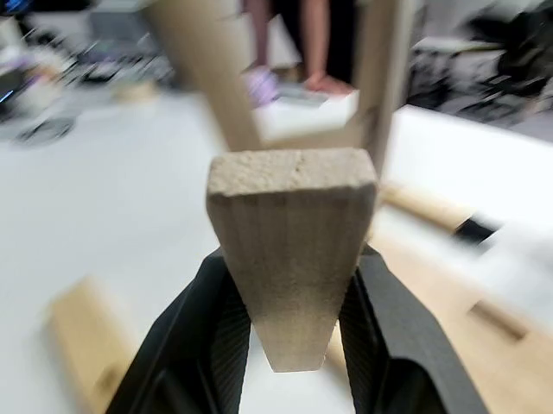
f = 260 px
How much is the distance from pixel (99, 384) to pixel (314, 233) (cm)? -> Roughly 20.3 centimeters.
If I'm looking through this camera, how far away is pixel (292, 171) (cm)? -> Roughly 5.0 centimeters.
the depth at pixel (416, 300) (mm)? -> Roughly 60 millimeters.
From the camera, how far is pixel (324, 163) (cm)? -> Roughly 5.0 centimeters.
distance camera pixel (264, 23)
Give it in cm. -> Roughly 100.8 centimeters.
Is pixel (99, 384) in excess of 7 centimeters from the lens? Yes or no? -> Yes.
